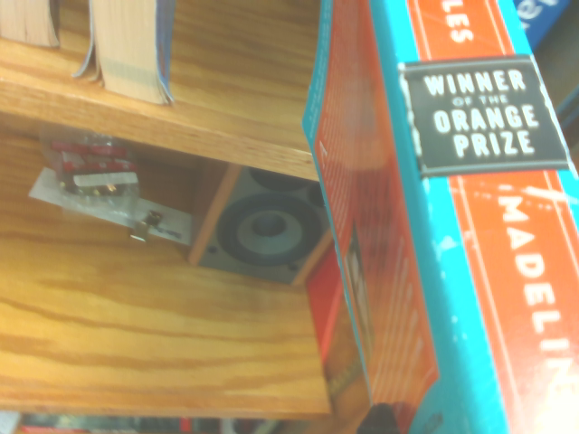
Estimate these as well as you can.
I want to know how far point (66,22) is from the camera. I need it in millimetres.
281 mm
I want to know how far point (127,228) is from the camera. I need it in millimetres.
577 mm
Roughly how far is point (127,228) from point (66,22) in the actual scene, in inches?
13 in
